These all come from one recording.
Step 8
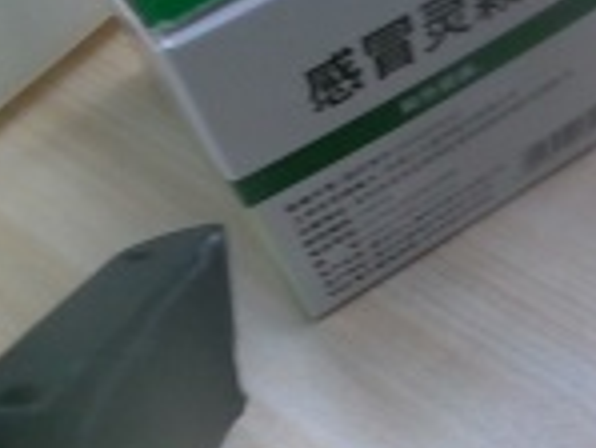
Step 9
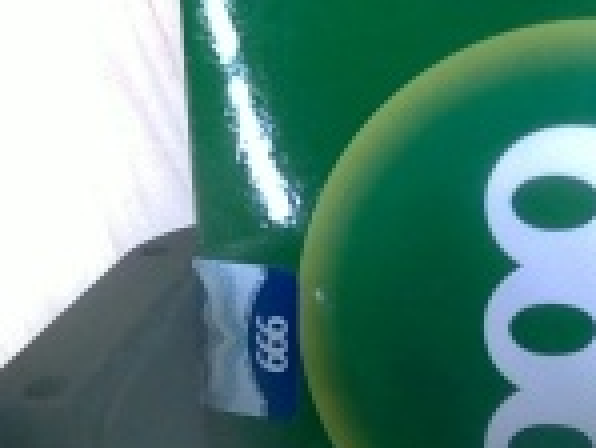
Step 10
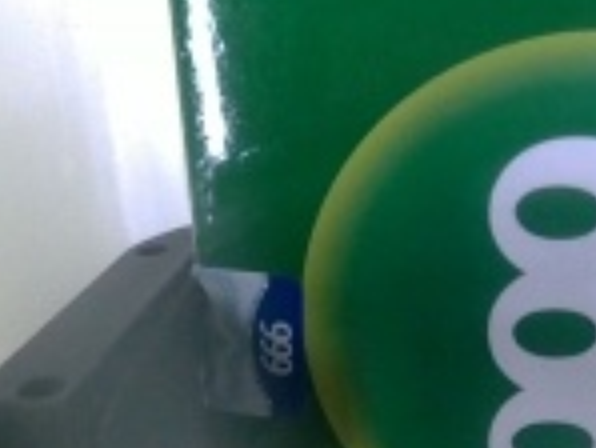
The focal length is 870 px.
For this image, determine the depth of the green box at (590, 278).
Roughly 3in.
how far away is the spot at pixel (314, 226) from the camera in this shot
Roughly 3in.
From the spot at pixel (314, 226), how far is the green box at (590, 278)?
Roughly 1in.
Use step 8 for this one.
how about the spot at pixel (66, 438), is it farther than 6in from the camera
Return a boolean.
False
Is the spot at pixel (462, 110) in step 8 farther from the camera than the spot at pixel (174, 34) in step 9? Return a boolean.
False
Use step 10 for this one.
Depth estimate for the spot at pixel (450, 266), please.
Roughly 3in.
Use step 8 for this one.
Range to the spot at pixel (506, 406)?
Roughly 6in.
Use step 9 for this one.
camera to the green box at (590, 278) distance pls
Roughly 3in.
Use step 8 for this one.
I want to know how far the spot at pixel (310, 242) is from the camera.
Roughly 6in.
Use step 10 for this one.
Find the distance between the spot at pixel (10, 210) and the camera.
Roughly 8in.
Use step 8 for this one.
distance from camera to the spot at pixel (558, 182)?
Roughly 7in.
